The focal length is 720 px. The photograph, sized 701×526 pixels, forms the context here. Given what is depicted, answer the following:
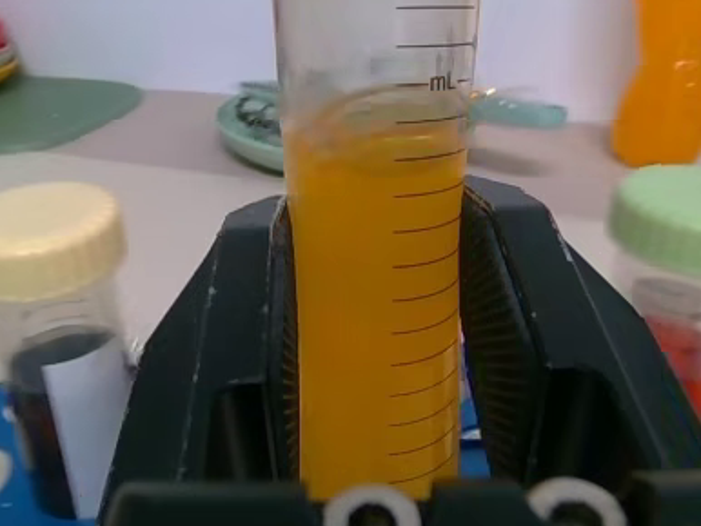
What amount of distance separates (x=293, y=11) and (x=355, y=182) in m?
0.021

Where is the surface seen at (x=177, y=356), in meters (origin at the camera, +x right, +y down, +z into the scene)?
(-0.016, 0.009, 0.068)

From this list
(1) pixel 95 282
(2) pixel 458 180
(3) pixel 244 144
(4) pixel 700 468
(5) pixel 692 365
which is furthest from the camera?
(3) pixel 244 144

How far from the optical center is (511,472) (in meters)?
0.075

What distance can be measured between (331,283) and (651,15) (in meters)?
0.455

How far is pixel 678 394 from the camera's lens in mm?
69

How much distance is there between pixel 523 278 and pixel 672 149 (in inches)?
18.58

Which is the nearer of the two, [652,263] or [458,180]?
[458,180]

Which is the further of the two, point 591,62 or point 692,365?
point 591,62

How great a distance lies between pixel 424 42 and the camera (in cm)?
8.0

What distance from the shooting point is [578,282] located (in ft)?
0.245

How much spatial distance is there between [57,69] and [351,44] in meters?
0.721

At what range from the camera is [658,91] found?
0.483 meters

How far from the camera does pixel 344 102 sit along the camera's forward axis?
8.3 cm

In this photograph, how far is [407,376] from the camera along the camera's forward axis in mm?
99

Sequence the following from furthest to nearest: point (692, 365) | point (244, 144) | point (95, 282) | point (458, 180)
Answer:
1. point (244, 144)
2. point (692, 365)
3. point (95, 282)
4. point (458, 180)

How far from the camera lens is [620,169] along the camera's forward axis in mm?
508

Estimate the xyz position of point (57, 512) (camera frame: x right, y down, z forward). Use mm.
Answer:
(-68, 58, 168)

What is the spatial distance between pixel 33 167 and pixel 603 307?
498 mm

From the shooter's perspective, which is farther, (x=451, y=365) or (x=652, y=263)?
(x=652, y=263)

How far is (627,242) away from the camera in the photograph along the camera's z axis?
16.4 cm

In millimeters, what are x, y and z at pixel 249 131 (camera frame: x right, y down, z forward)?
(-73, -96, 512)

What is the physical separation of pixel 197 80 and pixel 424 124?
63.1cm
